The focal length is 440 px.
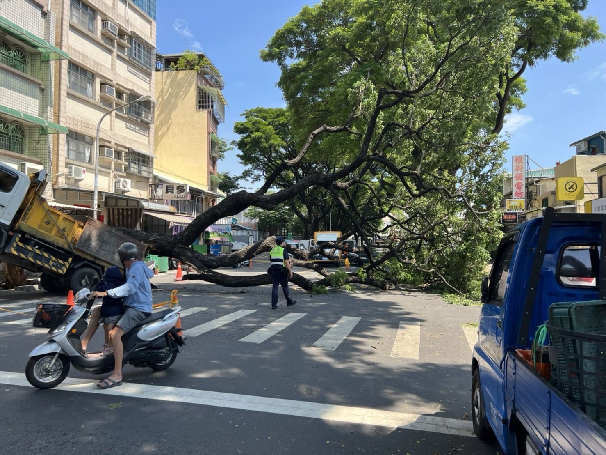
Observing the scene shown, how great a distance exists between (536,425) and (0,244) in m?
12.2

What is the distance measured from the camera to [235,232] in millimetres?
58938

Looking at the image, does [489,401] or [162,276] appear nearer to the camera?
[489,401]

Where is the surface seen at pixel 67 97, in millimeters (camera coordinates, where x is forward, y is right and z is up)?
(19828, -10679, 5892)

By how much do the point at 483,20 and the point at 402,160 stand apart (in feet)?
19.1

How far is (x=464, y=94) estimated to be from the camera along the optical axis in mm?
13406

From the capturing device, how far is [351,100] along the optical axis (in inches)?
648

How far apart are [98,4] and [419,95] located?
58.0 ft

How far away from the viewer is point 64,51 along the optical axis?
1912 centimetres

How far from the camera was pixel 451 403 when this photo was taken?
480 centimetres

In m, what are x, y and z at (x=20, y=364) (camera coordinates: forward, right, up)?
(5.79, -3.73, -1.81)

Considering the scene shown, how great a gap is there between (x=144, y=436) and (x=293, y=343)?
373 centimetres

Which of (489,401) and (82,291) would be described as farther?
(82,291)

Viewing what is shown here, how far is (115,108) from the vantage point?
20109 mm

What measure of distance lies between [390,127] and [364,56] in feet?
16.3

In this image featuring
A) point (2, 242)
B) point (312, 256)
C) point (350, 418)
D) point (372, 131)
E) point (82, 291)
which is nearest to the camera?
point (350, 418)

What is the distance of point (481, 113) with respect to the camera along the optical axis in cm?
1362

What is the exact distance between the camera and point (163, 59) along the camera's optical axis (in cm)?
3884

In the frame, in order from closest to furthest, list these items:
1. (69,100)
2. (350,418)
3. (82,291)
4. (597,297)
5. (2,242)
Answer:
1. (597,297)
2. (350,418)
3. (82,291)
4. (2,242)
5. (69,100)

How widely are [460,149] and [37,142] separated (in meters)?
16.6

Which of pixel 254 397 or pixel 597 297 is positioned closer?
pixel 597 297

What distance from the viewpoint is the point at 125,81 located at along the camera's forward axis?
24.5 meters

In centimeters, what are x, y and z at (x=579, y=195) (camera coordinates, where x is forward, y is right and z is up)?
(2259, 1426, 166)
